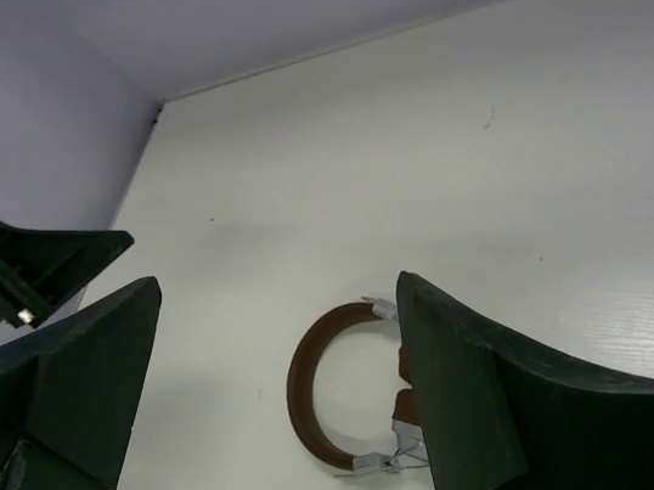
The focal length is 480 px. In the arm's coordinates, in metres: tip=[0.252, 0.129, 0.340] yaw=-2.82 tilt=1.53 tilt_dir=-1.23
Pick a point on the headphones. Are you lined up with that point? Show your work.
Headphones: pixel (353, 314)
Going straight down, the gripper lands at: (521, 457)
Gap right in the picture ≈ -0.116 m
Gap up in the picture ≈ 0.144 m
Picture right, in the arm's axes = (cos(yaw), sin(yaw)) = (cos(-2.82), sin(-2.82)) = (-0.949, -0.316)
Picture up, in the arm's axes = (-sin(yaw), cos(yaw)) = (0.316, -0.949)
Move = gap right × picture right + gap up × picture up = -0.116 × (-0.949, -0.316) + 0.144 × (0.316, -0.949) = (0.156, -0.100) m
Target = tip + move = (0.252, 0.129) + (0.156, -0.100) = (0.408, 0.029) m
Length of the move = √(0.156² + (-0.100)²) = 0.185 m
Lined up (within 0.02 m)? 0.185 ≥ 0.02, so no
